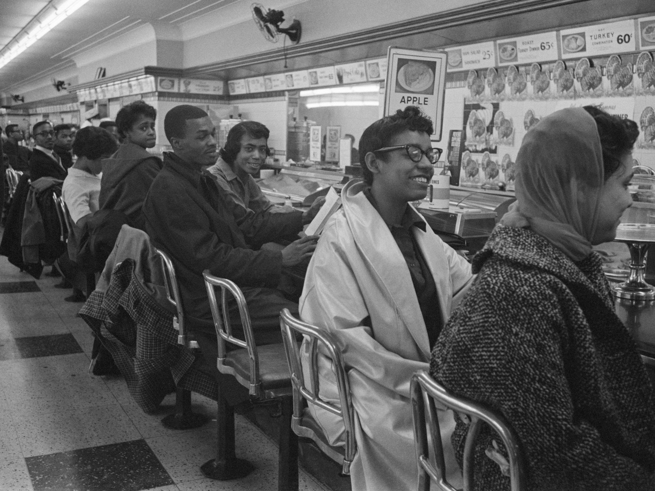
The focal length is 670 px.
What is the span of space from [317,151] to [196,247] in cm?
467

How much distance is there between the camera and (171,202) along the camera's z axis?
2.72m

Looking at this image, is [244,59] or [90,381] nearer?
[90,381]

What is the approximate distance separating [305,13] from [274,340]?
5155 mm

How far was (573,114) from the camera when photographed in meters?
1.15

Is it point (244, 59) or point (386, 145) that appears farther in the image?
point (244, 59)

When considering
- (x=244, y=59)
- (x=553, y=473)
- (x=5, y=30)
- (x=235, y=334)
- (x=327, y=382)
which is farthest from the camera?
(x=5, y=30)

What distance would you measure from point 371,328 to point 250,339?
50 centimetres

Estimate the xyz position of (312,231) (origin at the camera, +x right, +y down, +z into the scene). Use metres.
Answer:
(-0.06, -0.06, 2.70)

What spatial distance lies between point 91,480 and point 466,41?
14.3 ft

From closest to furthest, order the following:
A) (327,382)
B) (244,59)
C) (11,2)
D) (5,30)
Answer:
(327,382) → (244,59) → (11,2) → (5,30)

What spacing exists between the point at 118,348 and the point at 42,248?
267 centimetres

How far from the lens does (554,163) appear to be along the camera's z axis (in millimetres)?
1147

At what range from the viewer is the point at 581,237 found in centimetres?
118

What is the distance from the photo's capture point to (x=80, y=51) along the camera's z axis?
44.2 ft

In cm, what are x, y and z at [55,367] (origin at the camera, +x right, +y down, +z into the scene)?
(-165, 74, 405)

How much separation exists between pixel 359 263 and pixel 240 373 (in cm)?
73

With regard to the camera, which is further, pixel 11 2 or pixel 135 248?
pixel 11 2

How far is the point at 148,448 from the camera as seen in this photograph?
9.75 feet

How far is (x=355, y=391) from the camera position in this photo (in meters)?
1.63

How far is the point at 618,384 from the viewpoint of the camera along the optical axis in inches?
45.9

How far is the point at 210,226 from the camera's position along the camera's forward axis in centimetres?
283

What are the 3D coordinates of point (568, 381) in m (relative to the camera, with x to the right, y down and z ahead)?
(0.40, 0.23, 1.12)
